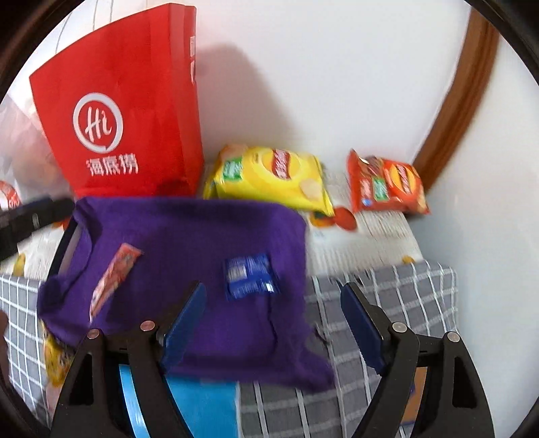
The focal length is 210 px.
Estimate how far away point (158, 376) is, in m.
0.044
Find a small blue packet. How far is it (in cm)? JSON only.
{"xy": [251, 276], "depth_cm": 21.8}
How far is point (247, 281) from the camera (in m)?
0.215
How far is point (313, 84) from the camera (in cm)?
26.7
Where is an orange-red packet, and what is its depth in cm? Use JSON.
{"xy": [387, 185], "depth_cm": 32.9}
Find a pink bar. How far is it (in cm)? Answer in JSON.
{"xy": [115, 276], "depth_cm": 18.5}
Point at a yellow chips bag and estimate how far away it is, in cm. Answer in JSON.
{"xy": [270, 179], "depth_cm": 28.6}
